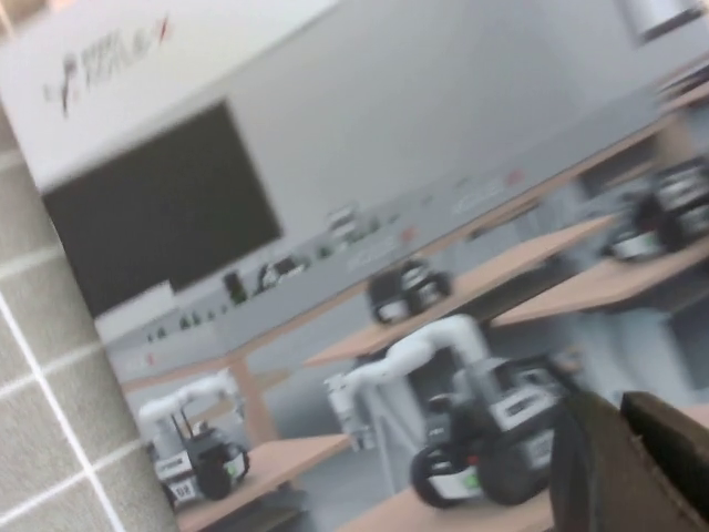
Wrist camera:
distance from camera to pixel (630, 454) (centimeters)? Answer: 9 centimeters
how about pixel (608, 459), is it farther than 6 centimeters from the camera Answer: yes
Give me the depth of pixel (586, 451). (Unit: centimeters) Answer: 9 centimeters
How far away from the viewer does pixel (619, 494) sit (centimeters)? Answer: 8 centimeters
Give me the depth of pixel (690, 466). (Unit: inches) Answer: 3 inches
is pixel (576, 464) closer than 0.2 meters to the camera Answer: yes
